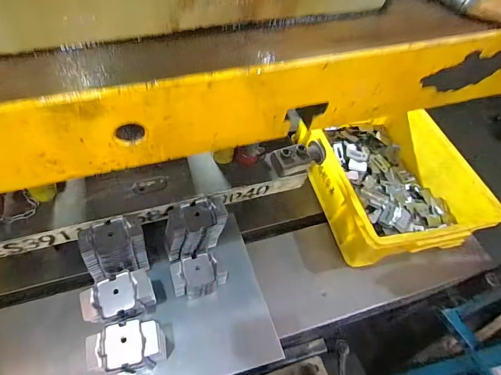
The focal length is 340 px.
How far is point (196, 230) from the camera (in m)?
0.565
